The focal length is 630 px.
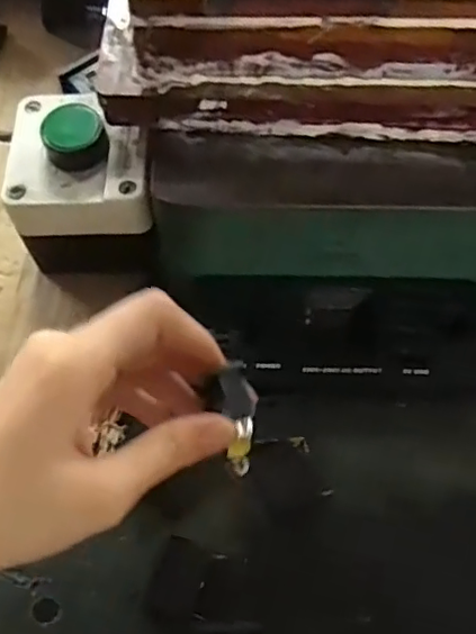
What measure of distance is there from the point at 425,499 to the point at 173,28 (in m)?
0.226

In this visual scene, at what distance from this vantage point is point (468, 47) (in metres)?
0.284

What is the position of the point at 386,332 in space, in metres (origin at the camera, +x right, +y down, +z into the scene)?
(0.073, 0.010, 0.318)

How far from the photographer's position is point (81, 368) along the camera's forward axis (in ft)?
0.662

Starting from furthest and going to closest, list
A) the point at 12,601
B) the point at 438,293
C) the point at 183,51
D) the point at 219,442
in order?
the point at 438,293 > the point at 183,51 > the point at 12,601 > the point at 219,442

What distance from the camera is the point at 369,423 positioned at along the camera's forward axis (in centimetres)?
30.2

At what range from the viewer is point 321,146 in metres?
0.308

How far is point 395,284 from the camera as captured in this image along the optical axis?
32.4cm

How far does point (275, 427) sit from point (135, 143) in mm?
148

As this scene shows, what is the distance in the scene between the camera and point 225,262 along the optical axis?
1.035 feet

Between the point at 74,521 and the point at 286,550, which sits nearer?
the point at 74,521

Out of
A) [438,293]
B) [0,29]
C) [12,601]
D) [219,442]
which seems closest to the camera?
[219,442]

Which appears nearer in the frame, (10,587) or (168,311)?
(168,311)

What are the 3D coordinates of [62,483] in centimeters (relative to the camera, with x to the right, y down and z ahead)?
(-5.6, 5.4, 19.5)

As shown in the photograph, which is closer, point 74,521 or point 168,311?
point 74,521

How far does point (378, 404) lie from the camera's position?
30.7 cm

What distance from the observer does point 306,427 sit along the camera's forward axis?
0.300m

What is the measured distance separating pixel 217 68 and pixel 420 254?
0.395ft

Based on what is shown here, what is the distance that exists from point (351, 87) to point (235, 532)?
0.647ft

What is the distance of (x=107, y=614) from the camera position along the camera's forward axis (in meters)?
0.256

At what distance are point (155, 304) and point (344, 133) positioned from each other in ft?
0.449

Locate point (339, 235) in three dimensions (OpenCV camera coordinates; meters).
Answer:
(0.047, -0.034, 0.310)

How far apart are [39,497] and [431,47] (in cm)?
23.1
